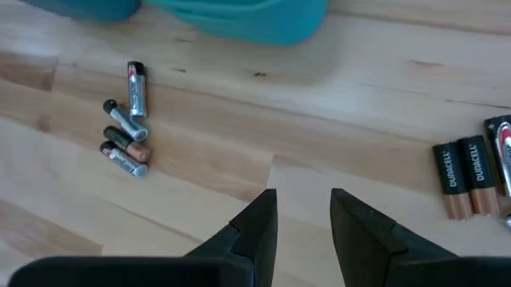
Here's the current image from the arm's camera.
Rotate the picture so its right edge becomes the top. Is the silvery battery at 137,69 now below or above the copper-tipped battery at 446,155?
Below.
To drop the dark copper-ended battery at 479,181 out of the shot soonest, which way should the camera pan, left or right?
Left.
With image x growing to the right, if the target is the dark copper-ended battery at 479,181 and the gripper is at the silvery battery at 137,69, is the error (target x minus gripper x) positive or negative?
Positive.
